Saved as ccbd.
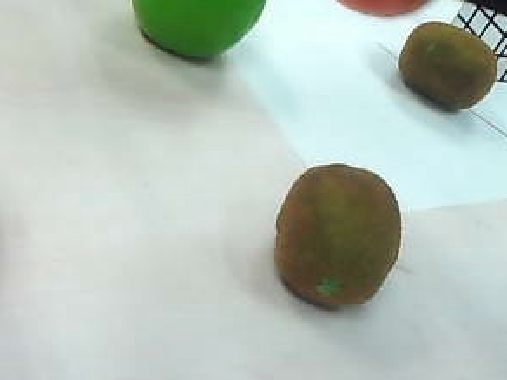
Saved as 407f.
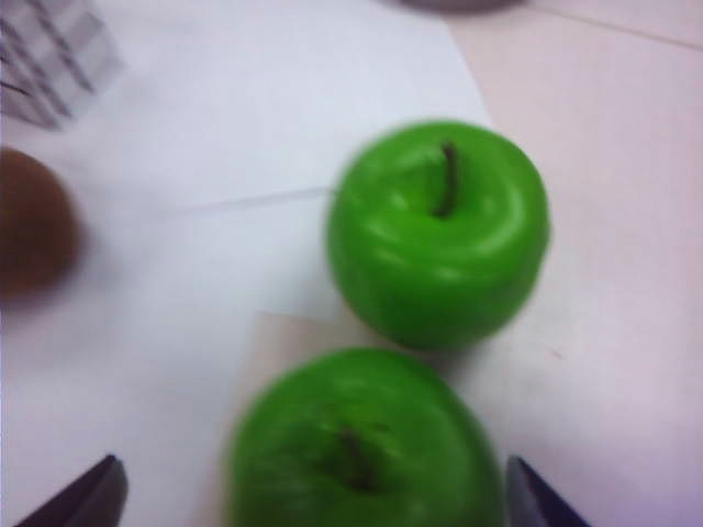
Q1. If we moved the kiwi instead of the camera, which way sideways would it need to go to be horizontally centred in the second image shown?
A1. Right.

